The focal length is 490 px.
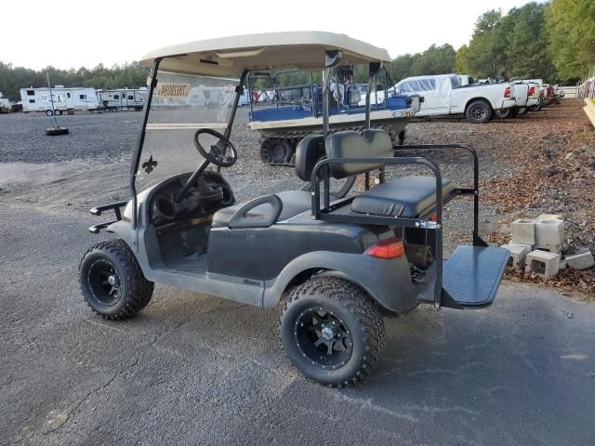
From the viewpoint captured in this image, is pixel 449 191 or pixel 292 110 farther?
pixel 292 110

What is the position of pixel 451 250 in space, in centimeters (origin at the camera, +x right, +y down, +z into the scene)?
(151, 27, 483)

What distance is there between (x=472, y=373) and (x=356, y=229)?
1.10 meters

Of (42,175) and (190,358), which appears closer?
(190,358)

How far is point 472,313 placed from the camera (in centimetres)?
361

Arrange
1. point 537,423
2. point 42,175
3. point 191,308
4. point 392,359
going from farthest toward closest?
1. point 42,175
2. point 191,308
3. point 392,359
4. point 537,423

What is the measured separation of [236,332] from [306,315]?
2.84 ft

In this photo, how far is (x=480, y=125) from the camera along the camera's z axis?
55.5 feet

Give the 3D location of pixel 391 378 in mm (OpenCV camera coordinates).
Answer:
(544, 897, 2838)

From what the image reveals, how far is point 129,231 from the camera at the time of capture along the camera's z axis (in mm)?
3506

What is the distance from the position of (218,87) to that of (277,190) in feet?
13.8

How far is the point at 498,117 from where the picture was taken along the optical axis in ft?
62.0

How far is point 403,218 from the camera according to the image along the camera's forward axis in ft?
8.51

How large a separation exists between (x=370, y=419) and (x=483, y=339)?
3.83 feet

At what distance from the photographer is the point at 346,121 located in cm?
1057

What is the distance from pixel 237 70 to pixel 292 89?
25.0 ft

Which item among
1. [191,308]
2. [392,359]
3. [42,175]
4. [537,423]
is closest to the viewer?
[537,423]

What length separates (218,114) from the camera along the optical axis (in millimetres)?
4113

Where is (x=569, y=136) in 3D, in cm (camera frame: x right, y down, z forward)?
(732, -234, 1327)

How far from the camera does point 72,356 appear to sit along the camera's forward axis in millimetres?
3182

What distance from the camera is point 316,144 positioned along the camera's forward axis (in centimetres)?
306

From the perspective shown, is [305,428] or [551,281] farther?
[551,281]

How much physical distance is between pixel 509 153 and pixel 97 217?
8.73 metres
